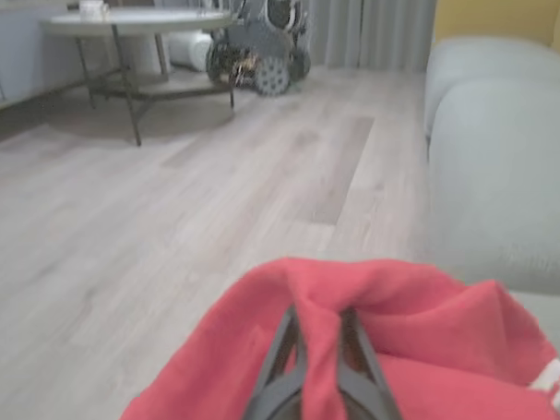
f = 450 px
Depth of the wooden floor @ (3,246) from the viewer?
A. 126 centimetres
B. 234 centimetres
A
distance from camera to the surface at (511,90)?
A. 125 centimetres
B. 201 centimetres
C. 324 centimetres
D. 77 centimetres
A
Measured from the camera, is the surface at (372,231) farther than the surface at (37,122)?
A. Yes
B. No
B
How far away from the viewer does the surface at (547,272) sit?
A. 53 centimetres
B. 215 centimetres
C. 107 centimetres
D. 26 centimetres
A
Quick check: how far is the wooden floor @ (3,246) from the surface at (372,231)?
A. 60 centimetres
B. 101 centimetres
B
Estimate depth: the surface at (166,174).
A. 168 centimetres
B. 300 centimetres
A
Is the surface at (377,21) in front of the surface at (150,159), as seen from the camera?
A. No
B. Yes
A
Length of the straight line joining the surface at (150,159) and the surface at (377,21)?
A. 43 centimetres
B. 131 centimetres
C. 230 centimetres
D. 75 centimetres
C
